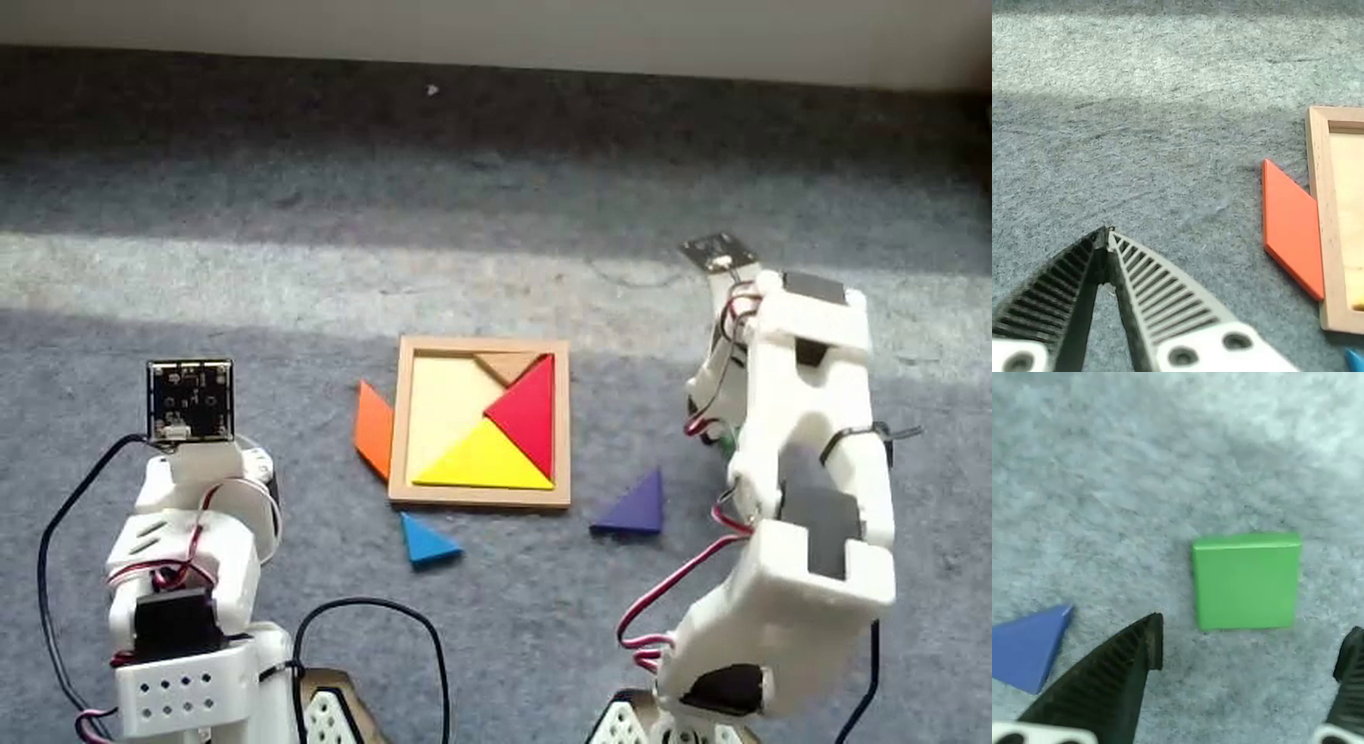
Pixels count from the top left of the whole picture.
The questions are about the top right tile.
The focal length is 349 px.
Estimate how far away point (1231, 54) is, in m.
0.230
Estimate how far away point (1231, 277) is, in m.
0.175
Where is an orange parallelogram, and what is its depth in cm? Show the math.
Pixel: (1293, 229)
Edge pixels: (1262, 232), (1318, 227)
Span in pixels = sqrt((1318 - 1262)^2 + (232 - 227)^2) = 56 px
Actual span ≈ 2.7 cm
Depth = focal length * actual span / span in pixels = 349 * 2.7 / 56 = 16.8 cm
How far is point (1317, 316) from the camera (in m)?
0.165
